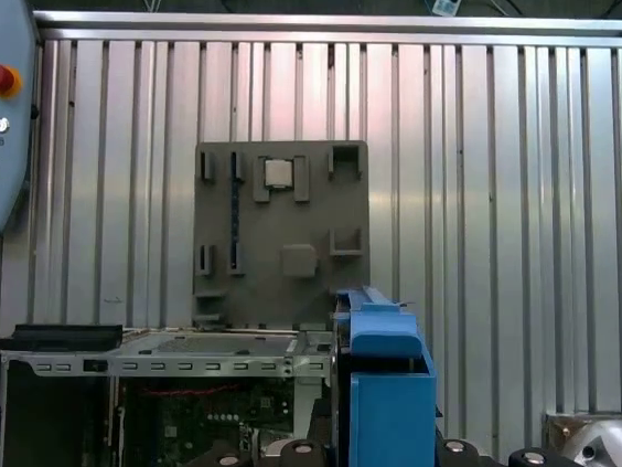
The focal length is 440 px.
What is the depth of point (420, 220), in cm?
53.4
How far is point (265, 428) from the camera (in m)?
0.496
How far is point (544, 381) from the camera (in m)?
0.526
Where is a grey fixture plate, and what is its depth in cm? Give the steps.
Position in the image: (281, 229)
Edge pixels: (280, 141), (280, 327)
Apparent size = 327 - 141 = 186 px
Physical size: about 22.1 cm
Depth = focal length * physical size / apparent size = 440 * 22.1 / 186 = 52.3 cm
